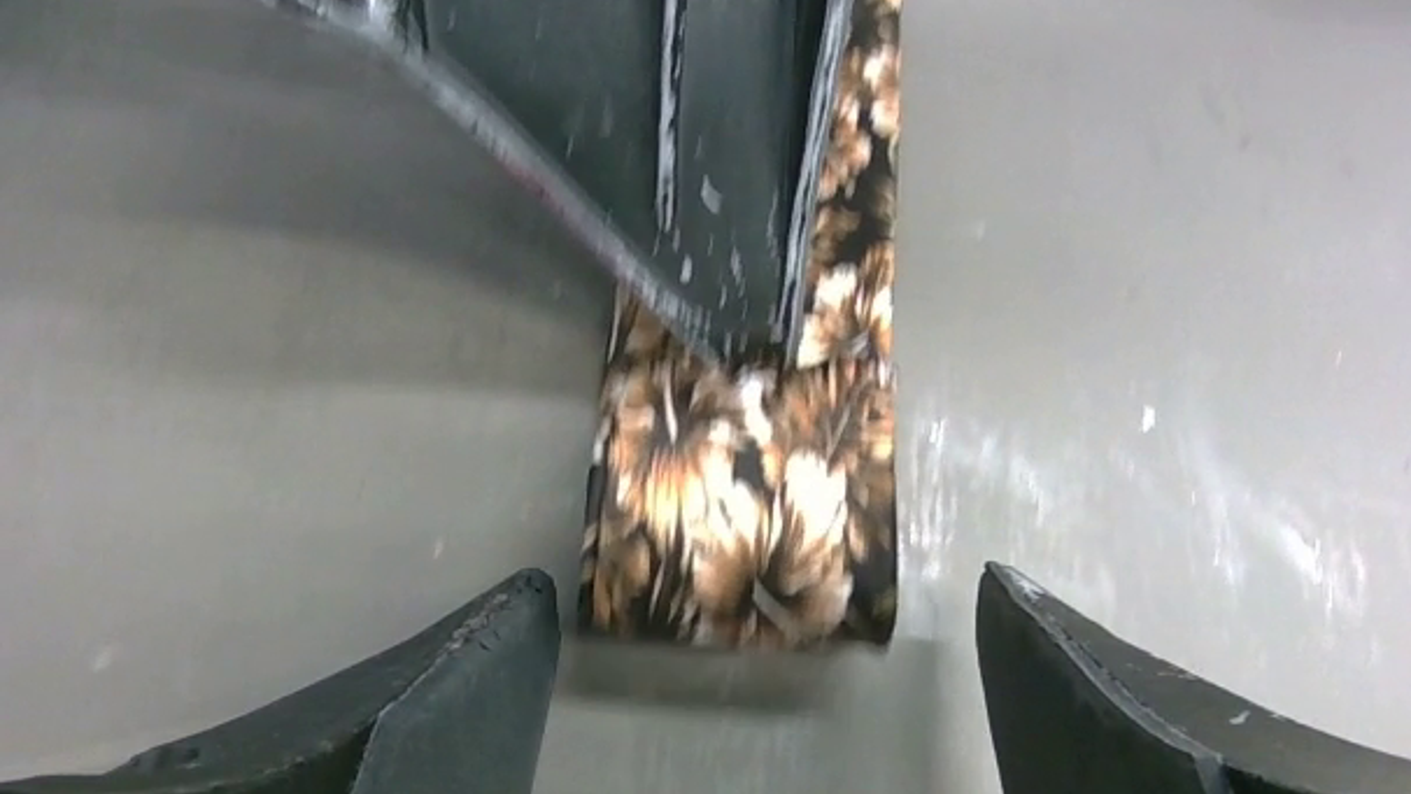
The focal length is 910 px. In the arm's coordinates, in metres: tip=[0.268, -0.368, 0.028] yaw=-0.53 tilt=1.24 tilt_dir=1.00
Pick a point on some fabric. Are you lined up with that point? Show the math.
Fabric: at (741, 478)
Spot straight below the gripper: (762, 591)
Offset right in the image: about -0.004 m
Offset up in the image: about 0.016 m
Image right, in the arm's axes = (cos(yaw), sin(yaw)) = (cos(-0.53), sin(-0.53)) = (0.863, -0.506)
Image up, in the arm's axes = (-sin(yaw), cos(yaw)) = (0.506, 0.863)
Move = offset right * image right + offset up * image up = -0.004 * (0.863, -0.506) + 0.016 * (0.506, 0.863) = (0.005, 0.016) m
New position = tip + move = (0.268, -0.368) + (0.005, 0.016) = (0.273, -0.352) m
Length of the move = sqrt(0.005^2 + 0.016^2) = 0.017 m
Lined up (within 0.02 m)? 0.017 < 0.02, so yes
